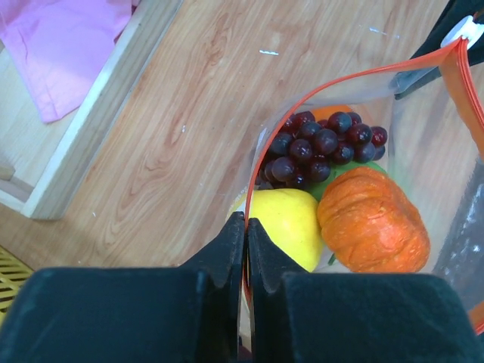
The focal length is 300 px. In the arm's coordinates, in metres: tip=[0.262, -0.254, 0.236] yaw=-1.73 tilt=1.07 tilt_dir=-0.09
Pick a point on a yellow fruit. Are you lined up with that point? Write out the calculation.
Yellow fruit: at (284, 211)
Where the gripper would land if lowered straight down: (271, 234)
Error right in the picture ≈ 0.019 m
Error up in the picture ≈ 0.010 m
Picture right, in the arm's axes = (cos(yaw), sin(yaw)) = (cos(-1.73), sin(-1.73)) = (-0.159, -0.987)
Picture up, in the arm's axes = (-sin(yaw), cos(yaw)) = (0.987, -0.159)
Move = error right * picture right + error up * picture up = 0.019 * (-0.159, -0.987) + 0.010 * (0.987, -0.159) = (0.007, -0.020) m
New position = tip + move = (0.262, -0.254) + (0.007, -0.020) = (0.269, -0.274) m
Length of the move = sqrt(0.007^2 + (-0.020)^2) = 0.021 m
Lined up (within 0.02 m)? 0.021 >= 0.02, so no
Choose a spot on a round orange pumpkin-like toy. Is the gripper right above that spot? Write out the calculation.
Round orange pumpkin-like toy: at (373, 230)
Where the gripper would land if lowered straight down: (271, 234)
Error right in the picture ≈ 0.070 m
Error up in the picture ≈ -0.003 m
Picture right, in the arm's axes = (cos(yaw), sin(yaw)) = (cos(-1.73), sin(-1.73)) = (-0.159, -0.987)
Picture up, in the arm's axes = (-sin(yaw), cos(yaw)) = (0.987, -0.159)
Move = error right * picture right + error up * picture up = 0.070 * (-0.159, -0.987) + (-0.003) * (0.987, -0.159) = (-0.014, -0.069) m
New position = tip + move = (0.262, -0.254) + (-0.014, -0.069) = (0.248, -0.323) m
Length of the move = sqrt((-0.014)^2 + (-0.069)^2) = 0.070 m
Lined up (within 0.02 m)? 0.070 >= 0.02, so no
